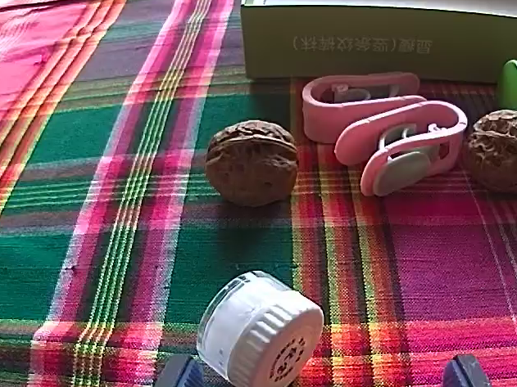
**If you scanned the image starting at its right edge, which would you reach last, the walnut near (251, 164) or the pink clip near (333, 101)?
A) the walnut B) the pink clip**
A

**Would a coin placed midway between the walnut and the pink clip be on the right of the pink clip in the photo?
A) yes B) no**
B

